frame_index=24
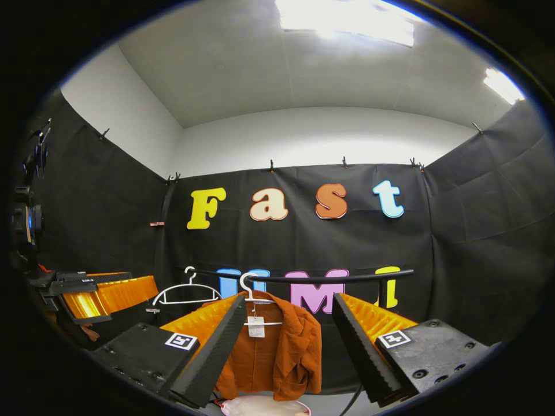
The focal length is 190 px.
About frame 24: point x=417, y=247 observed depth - 0.82 metres.
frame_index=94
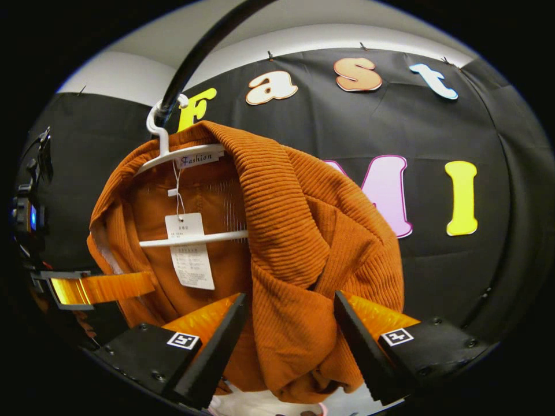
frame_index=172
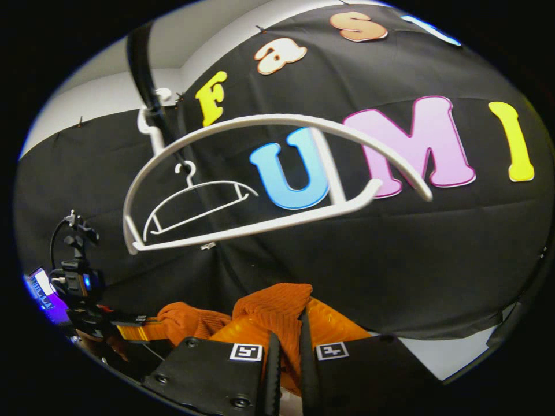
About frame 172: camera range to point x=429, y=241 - 0.39 metres.
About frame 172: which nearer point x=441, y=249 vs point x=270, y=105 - Point x=441, y=249.
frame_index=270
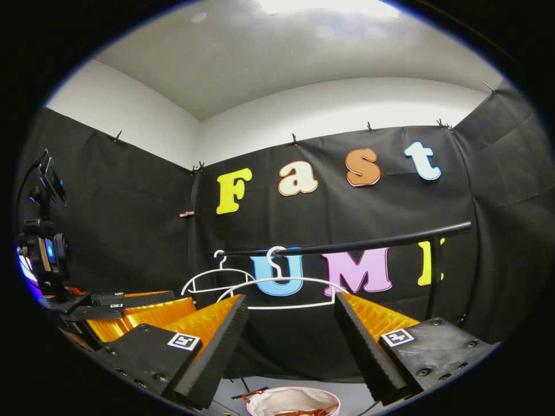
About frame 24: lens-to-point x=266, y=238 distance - 1.00 metres.
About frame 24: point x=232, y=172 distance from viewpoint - 1.24 metres.
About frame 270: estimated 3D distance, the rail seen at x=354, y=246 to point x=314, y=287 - 0.63 metres.
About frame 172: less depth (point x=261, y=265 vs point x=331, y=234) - Point x=331, y=234.
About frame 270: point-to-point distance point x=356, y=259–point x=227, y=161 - 1.09 metres.
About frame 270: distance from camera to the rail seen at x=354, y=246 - 0.28 metres.
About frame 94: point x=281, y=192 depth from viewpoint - 0.12 metres.
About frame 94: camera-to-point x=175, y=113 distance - 0.81 metres.
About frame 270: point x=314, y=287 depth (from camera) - 0.80 metres.
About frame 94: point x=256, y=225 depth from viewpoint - 0.12 metres.
